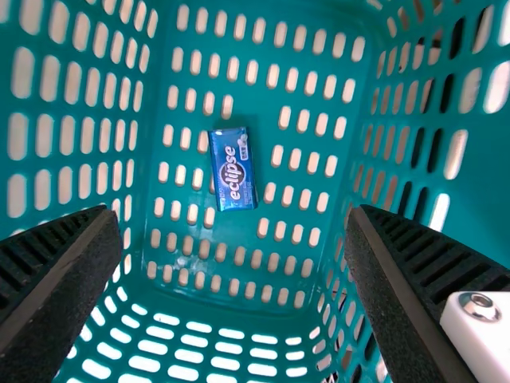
How long is the blue box at its longest point? Tell me briefly.
Answer: About 7.4cm, I think.
The blue box: how wide? Tell me briefly.
Answer: 3.6cm
Looking at this photo, what's the depth of the basket? Tell me briefly.
Answer: 28.9cm or so.
Give me the range from the camera to the blue box. Tell me briefly.
Answer: Roughly 28.1cm.
